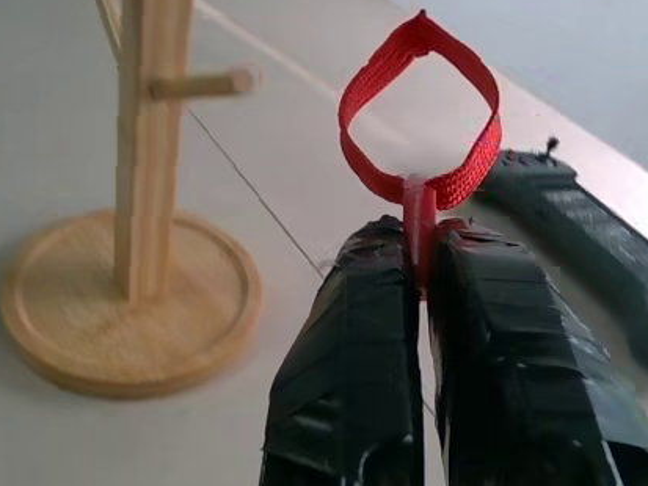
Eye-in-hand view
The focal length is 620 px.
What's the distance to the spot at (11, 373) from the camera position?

278mm

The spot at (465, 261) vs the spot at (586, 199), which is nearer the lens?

The spot at (465, 261)

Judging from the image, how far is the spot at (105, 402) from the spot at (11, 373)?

43mm

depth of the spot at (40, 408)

269mm

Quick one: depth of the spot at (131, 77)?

225mm

